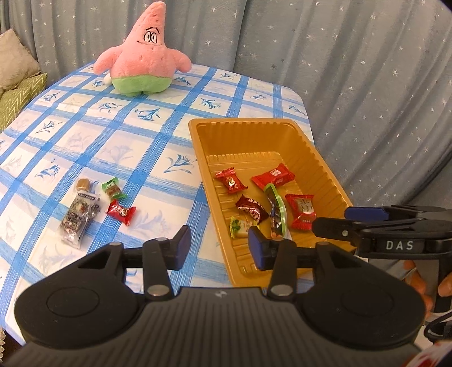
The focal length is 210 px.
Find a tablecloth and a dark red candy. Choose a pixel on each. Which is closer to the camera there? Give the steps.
Tablecloth: pixel (141, 135), depth ≈ 39.5 cm
Dark red candy: pixel (252, 208), depth ≈ 30.2 cm
Depths: 30.2 < 39.5
Closer to the camera: dark red candy
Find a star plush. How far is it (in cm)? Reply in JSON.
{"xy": [141, 56], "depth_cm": 39.4}
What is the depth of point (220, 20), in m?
0.550
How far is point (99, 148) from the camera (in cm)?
35.5
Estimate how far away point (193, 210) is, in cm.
31.0
